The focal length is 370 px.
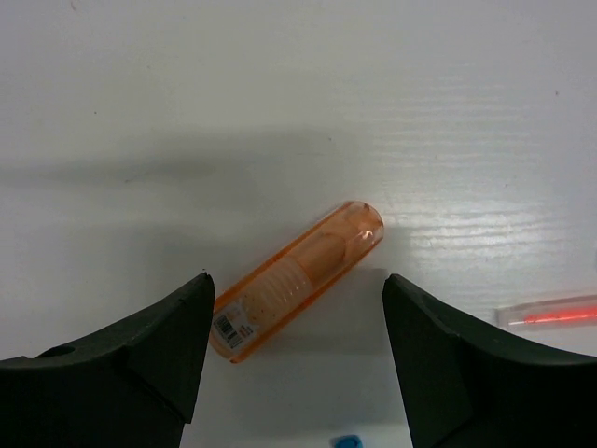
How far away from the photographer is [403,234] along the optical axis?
15.3 centimetres

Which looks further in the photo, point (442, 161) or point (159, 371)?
point (442, 161)

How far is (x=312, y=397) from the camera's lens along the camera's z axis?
15.8cm

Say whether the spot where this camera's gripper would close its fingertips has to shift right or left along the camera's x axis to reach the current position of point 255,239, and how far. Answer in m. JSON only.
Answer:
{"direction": "left", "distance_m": 0.019}

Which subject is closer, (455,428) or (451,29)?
(455,428)

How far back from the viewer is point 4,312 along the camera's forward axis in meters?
0.167

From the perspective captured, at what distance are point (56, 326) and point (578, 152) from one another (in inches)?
9.33

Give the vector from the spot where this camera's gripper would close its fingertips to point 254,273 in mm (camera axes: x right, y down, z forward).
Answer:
(-19, -3, 5)

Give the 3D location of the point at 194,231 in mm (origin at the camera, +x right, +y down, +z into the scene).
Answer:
(-48, 1, 159)

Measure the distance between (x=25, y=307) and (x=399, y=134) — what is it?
0.184m

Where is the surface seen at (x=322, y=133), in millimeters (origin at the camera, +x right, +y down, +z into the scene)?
(7, -40, 154)

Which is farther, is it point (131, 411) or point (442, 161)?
point (442, 161)

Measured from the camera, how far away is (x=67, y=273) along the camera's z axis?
0.164 meters

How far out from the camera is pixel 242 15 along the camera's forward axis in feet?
0.508

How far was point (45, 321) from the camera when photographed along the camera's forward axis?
0.166m

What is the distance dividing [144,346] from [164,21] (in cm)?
14.1

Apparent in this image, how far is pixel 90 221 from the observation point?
16.3cm

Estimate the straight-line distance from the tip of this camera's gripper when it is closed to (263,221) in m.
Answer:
0.030

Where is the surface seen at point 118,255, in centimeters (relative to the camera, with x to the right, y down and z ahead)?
(-8.3, 1.2, 16.2)

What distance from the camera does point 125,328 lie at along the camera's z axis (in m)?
0.091

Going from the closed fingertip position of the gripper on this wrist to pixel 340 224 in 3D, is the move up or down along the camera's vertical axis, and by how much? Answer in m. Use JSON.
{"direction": "up", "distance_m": 0.023}

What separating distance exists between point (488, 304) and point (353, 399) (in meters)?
0.069

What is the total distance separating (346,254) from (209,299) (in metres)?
0.056

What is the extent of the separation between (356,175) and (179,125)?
7.9 cm

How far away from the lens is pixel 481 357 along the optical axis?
0.069 m
